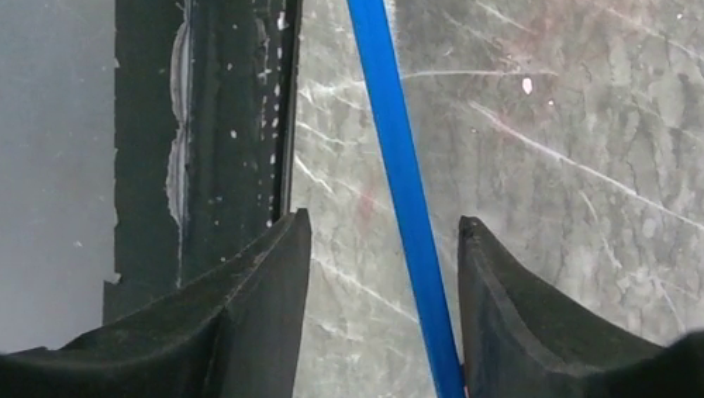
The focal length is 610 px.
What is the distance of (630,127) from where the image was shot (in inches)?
11.97

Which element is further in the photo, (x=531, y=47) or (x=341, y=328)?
(x=341, y=328)

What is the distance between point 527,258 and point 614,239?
4.8 cm

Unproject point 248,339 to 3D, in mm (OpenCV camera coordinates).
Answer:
(-15, 20, 93)

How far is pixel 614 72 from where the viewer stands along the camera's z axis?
0.30m

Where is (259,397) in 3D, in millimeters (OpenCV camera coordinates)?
(-15, 32, 103)

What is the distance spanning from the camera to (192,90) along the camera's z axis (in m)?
0.39

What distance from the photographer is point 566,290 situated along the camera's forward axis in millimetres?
333

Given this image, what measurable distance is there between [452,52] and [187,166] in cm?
18.4

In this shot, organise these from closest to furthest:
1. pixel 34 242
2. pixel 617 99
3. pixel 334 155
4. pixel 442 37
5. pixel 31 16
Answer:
pixel 617 99, pixel 442 37, pixel 334 155, pixel 31 16, pixel 34 242

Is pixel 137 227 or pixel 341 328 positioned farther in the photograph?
pixel 137 227

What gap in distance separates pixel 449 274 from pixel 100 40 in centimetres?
26.8

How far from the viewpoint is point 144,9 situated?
0.39m

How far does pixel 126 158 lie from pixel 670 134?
33.0 centimetres

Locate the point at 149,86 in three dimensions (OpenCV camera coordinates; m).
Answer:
(-0.127, -0.072, 0.395)

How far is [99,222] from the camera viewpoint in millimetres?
431

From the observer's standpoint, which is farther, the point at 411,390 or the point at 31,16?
the point at 31,16

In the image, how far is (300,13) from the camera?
1.164ft

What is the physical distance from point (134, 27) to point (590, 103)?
281 mm

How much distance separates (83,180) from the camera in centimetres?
42.9

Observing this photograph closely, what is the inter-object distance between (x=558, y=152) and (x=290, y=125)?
0.516 ft

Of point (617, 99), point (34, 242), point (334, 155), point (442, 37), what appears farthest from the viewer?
point (34, 242)

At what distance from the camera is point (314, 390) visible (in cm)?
40.2
